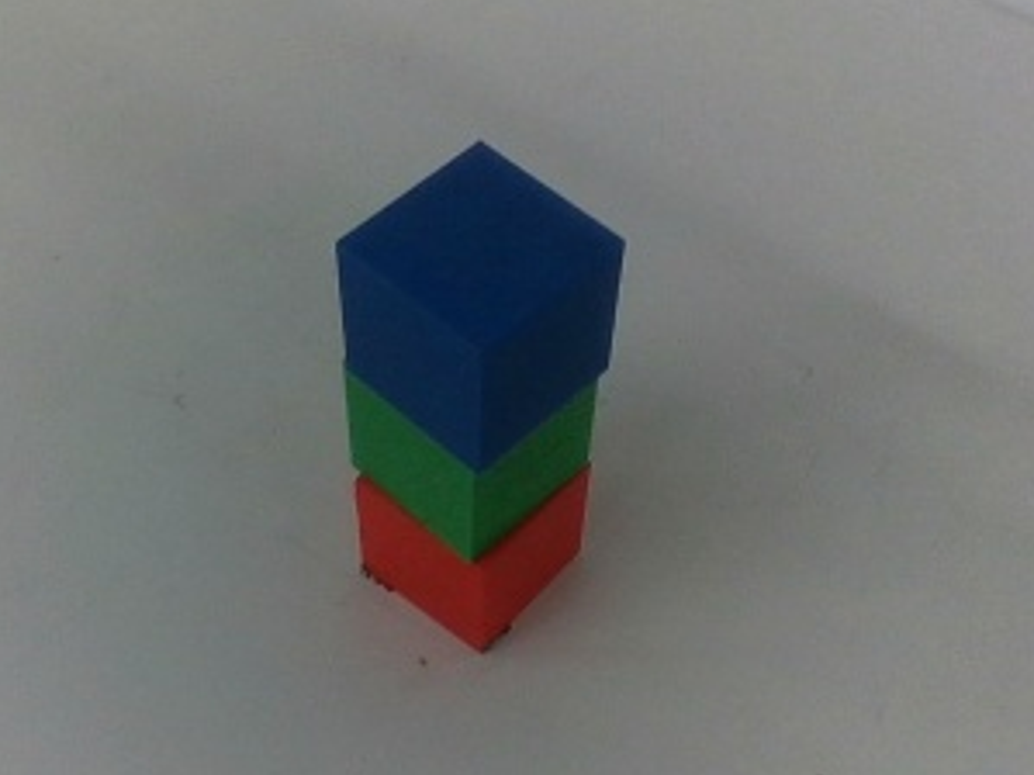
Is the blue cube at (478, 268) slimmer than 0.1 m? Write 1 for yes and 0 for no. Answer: 1
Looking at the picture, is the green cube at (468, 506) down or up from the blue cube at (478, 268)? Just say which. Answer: down
